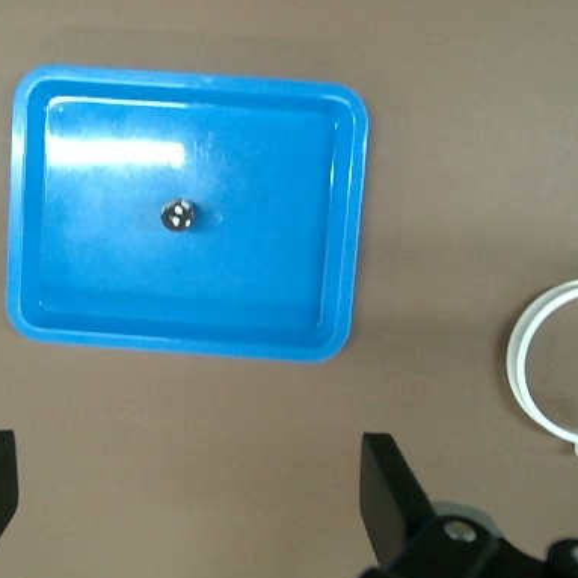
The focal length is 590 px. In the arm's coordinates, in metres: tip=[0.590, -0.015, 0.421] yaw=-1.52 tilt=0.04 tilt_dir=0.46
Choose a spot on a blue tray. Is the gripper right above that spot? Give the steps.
Blue tray: at (239, 269)
Going straight down, the gripper lands at: (221, 283)
Gap right in the picture ≈ 0.018 m
Gap up in the picture ≈ 0.014 m
Picture right, in the arm's axes = (cos(yaw), sin(yaw)) = (cos(-1.52), sin(-1.52)) = (0.051, -0.999)
Picture up, in the arm's axes = (-sin(yaw), cos(yaw)) = (0.999, 0.051)
Move = gap right × picture right + gap up × picture up = 0.018 × (0.051, -0.999) + 0.014 × (0.999, 0.051) = (0.015, -0.017) m
Goal = tip + move = (0.590, -0.015) + (0.015, -0.017) = (0.605, -0.032) m
Length of the move = √(0.015² + (-0.017)²) = 0.023 m
Lined up (within 0.02 m)? 0.023 ≥ 0.02, so no
